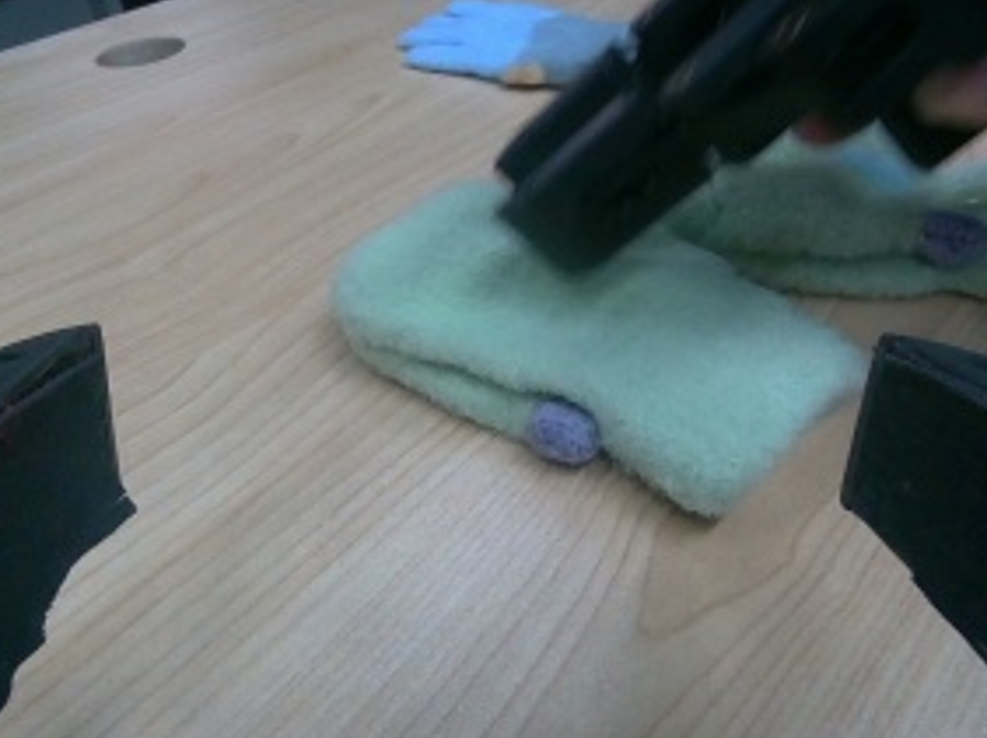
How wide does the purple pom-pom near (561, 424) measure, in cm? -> 1.5 cm
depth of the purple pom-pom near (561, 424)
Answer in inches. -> 6.3 in
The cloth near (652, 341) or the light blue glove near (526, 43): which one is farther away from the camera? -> the light blue glove
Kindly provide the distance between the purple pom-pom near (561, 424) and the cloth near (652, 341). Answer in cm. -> 2.9 cm
